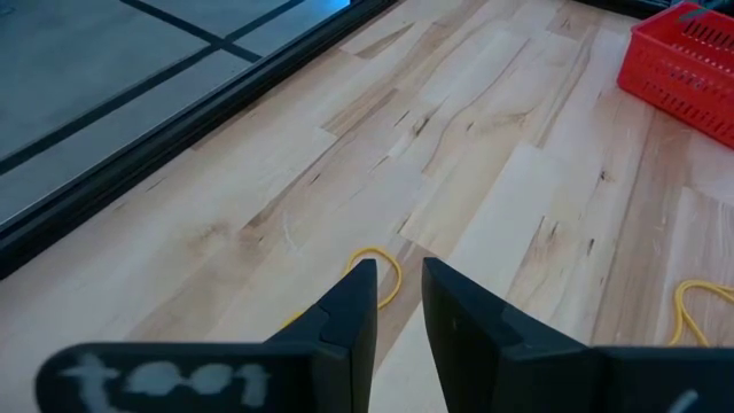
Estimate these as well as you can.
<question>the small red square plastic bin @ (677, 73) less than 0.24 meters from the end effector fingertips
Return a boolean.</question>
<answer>false</answer>
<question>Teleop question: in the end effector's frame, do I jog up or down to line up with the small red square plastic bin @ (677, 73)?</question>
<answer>up</answer>
